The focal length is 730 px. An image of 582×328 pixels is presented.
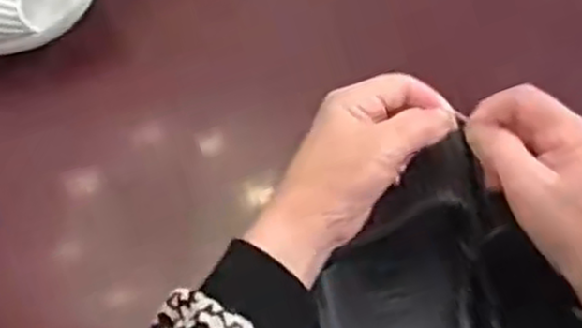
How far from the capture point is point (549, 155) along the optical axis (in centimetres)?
40.4

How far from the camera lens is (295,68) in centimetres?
82.6

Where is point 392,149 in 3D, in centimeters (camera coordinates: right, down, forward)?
(5.6, -0.9, 40.7)

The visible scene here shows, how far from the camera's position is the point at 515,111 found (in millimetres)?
415

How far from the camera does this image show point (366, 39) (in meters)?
0.793

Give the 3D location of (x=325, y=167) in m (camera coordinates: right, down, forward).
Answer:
(0.019, 0.001, 0.412)

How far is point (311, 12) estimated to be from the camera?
2.596 feet

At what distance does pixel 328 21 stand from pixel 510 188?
1.418ft

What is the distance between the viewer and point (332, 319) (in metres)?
0.454

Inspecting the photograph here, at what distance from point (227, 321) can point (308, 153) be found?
0.106 metres

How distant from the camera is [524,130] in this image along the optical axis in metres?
0.414

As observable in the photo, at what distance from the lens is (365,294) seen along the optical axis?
45.5 centimetres

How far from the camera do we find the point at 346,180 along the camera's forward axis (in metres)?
0.405

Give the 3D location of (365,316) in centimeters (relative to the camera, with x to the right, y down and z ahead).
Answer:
(4.5, 9.0, 45.2)
